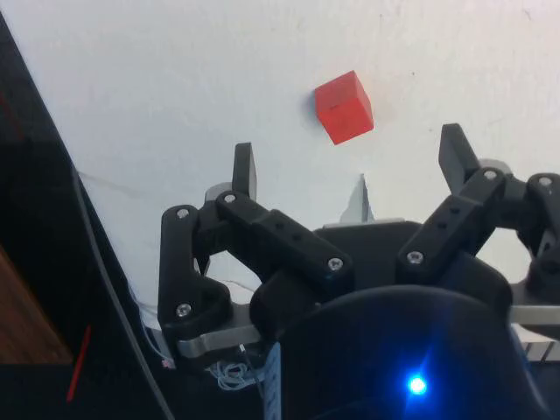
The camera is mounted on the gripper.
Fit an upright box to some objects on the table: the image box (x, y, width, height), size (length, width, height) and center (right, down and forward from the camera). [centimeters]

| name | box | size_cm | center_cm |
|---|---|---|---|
| red cube | [315, 71, 59, 73] | [5.3, 5.1, 5.5] | [7.3, -11.7, 59.1] |

